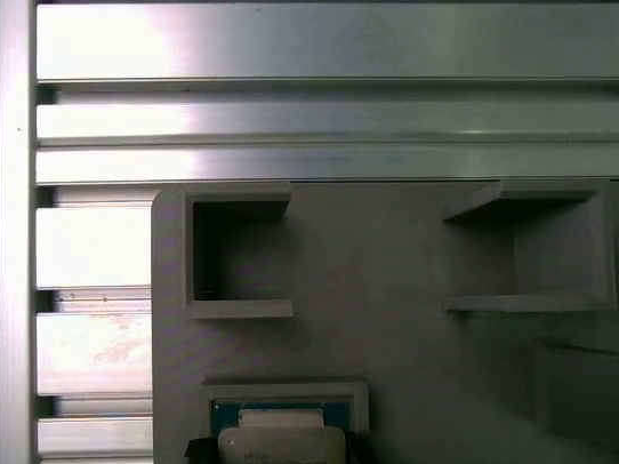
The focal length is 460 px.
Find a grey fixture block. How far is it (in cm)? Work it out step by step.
Position in the image: (556, 222)
Edges: (528, 180), (530, 311)
Size in the image = √((530 − 528)² + (311 − 180)²) = 131 px
Actual size ≈ 3.8 cm
Distance = focal length × actual size / size in the image = 460 × 3.8 / 131 = 13.3 cm
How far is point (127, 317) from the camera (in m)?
0.172
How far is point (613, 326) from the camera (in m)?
0.169
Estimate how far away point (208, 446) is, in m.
0.145
